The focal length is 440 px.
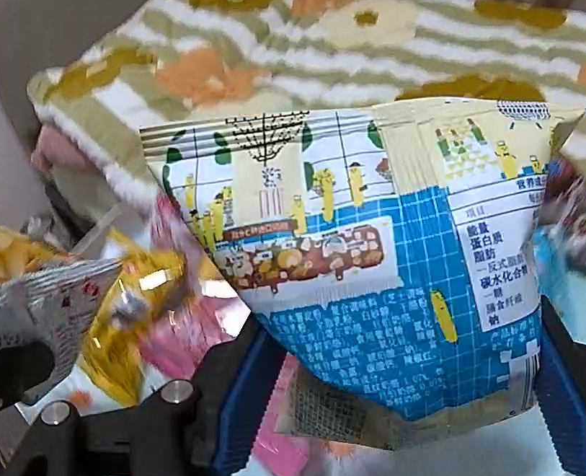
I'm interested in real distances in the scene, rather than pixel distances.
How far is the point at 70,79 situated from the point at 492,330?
110.8 cm

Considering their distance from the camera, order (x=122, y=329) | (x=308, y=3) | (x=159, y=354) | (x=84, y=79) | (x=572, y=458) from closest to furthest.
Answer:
(x=572, y=458) → (x=159, y=354) → (x=122, y=329) → (x=84, y=79) → (x=308, y=3)

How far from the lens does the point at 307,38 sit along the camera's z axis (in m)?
1.035

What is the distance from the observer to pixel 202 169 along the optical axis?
96 mm

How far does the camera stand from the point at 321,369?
0.091 m

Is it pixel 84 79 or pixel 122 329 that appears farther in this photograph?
pixel 84 79

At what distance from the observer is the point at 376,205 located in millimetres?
86

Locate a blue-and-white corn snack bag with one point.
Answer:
(372, 247)

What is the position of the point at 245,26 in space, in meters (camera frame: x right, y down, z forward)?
(-0.147, -0.543, 1.068)

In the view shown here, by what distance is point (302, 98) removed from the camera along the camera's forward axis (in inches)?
32.83

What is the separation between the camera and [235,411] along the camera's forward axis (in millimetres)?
80

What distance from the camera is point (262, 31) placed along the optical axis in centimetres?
107.2

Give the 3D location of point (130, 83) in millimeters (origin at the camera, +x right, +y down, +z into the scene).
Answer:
(-360, -310, 859)

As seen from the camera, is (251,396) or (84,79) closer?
(251,396)

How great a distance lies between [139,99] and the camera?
0.833 m

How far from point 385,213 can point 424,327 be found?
24mm

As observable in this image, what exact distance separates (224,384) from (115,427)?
2.5cm

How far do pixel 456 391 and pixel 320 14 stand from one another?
1.236 m
